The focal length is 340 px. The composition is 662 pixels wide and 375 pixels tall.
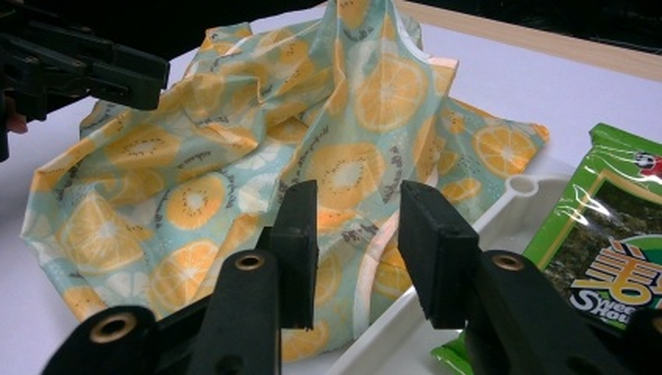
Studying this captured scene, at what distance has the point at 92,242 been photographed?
0.619 ft

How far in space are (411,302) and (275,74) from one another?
21.3 cm

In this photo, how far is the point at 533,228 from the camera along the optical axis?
0.657 ft

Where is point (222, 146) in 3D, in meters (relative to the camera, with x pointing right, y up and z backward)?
(-0.084, 0.032, -0.266)

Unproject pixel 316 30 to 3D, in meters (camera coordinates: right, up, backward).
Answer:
(-0.011, 0.120, -0.260)

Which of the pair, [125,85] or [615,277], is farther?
[125,85]

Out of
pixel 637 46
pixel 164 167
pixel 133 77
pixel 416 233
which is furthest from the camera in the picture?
pixel 637 46

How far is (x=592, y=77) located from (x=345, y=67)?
247 mm

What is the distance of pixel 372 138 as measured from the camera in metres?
0.198

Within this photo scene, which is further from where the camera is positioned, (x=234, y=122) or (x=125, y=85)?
(x=234, y=122)

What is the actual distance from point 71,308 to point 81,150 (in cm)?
9.6

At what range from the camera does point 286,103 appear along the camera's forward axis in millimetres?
281

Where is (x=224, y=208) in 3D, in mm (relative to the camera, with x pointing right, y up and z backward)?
(-76, -16, -244)

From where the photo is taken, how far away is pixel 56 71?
20.0cm

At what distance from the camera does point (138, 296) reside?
182mm

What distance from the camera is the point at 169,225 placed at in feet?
0.803

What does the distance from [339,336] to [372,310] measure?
0.020 meters

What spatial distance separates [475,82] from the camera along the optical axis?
32.3 centimetres

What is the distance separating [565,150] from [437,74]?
12.8 cm

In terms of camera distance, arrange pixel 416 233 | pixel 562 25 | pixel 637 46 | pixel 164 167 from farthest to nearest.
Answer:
1. pixel 562 25
2. pixel 637 46
3. pixel 164 167
4. pixel 416 233

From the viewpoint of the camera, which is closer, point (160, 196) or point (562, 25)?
point (160, 196)

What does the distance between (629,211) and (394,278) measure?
0.352 feet

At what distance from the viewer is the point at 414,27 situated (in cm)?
23.6
